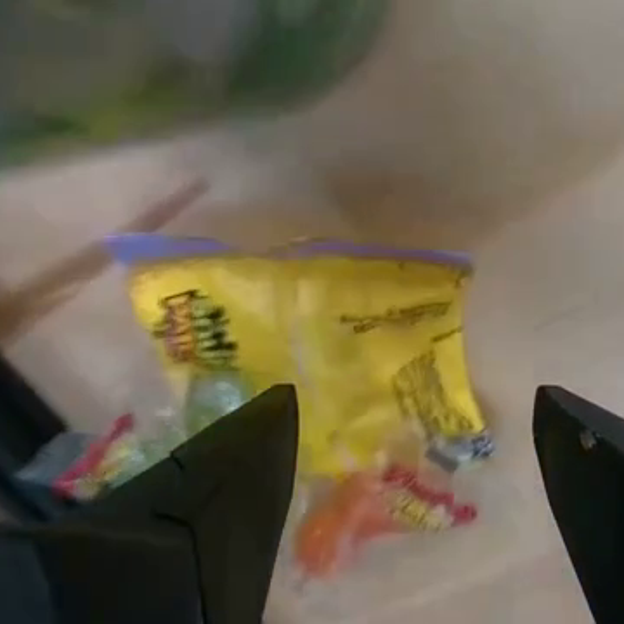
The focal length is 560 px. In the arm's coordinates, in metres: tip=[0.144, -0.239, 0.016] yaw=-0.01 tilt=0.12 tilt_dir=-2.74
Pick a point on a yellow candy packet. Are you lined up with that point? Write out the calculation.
Yellow candy packet: at (307, 354)
Where the gripper would land: (425, 360)
Offset right in the picture ≈ -0.027 m
Offset up in the picture ≈ 0.003 m
Picture right, in the arm's axes = (cos(yaw), sin(yaw)) = (cos(-0.01), sin(-0.01)) = (1.000, -0.010)
Picture up, in the arm's axes = (-sin(yaw), cos(yaw)) = (0.010, 1.000)
Move = offset right × picture right + offset up × picture up = -0.027 × (1.000, -0.010) + 0.003 × (0.010, 1.000) = (-0.027, 0.003) m
Target = tip + move = (0.144, -0.239) + (-0.027, 0.003) = (0.117, -0.236) m
Distance to move = √((-0.027)² + 0.003²) = 0.027 m
Lined up (within 0.02 m)? 0.027 ≥ 0.02, so no
